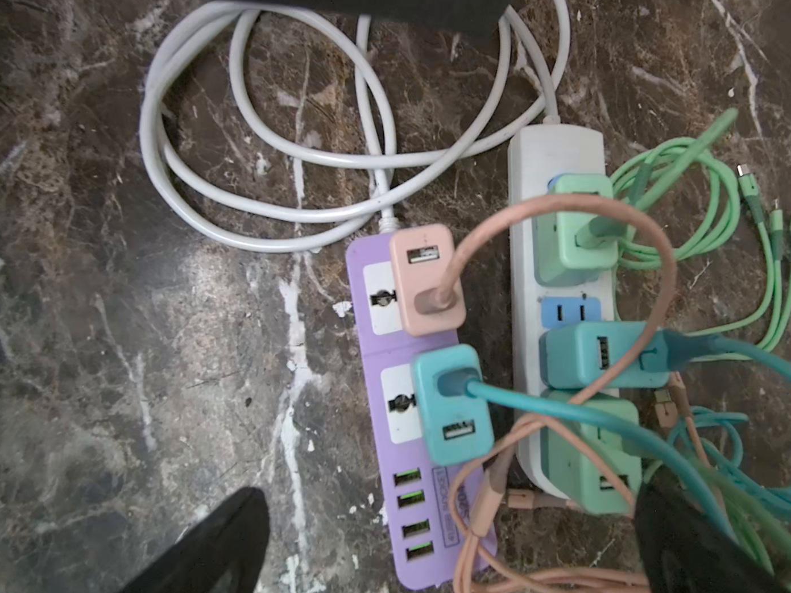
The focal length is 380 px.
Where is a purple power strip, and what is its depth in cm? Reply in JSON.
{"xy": [424, 533], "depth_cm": 17.9}
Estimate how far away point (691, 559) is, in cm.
7.4
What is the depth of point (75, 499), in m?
0.191
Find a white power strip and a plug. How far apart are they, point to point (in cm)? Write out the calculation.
White power strip: pixel (549, 149), depth: about 21.6 cm
Plug: pixel (420, 249), depth: about 15.2 cm
Offset across the image: about 8.9 cm
Depth offset = 21.6 - 15.2 = 6.4 cm
Straight-line distance = sqrt(offset across the image^2 + depth offset^2) = sqrt(8.9^2 + 6.4^2) = 11.0 cm
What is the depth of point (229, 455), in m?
0.202
